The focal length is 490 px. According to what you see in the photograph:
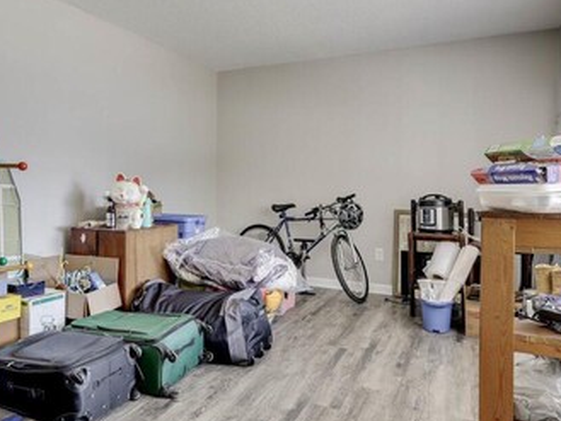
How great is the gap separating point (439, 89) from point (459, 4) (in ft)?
3.84

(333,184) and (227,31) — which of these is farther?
(333,184)

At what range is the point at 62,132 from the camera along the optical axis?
3.46m

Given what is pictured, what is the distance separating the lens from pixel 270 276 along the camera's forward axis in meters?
3.75

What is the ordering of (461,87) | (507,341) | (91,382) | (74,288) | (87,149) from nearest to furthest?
(507,341) → (91,382) → (74,288) → (87,149) → (461,87)

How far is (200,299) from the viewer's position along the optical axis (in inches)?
128

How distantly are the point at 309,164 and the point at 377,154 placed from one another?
720 mm

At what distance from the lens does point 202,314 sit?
10.2ft

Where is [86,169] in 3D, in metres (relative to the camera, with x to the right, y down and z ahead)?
(-1.57, -0.33, 3.71)

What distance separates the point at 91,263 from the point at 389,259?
3048 mm

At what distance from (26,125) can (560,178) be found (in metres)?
3.07

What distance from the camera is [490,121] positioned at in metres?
4.88

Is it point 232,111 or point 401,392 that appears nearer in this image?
point 401,392

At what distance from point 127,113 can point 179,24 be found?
893 mm

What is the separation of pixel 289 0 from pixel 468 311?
2657mm

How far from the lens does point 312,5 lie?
12.3ft

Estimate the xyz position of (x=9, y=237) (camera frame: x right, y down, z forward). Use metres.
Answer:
(-1.80, 0.18, 2.98)

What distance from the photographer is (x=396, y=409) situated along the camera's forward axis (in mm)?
2537

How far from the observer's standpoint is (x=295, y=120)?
5.49 m

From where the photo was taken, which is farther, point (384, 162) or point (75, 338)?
point (384, 162)

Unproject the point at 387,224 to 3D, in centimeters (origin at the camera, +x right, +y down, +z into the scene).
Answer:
(105, 14, 517)

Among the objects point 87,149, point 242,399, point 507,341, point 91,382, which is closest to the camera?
point 507,341

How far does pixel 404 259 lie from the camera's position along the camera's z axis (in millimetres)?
5039
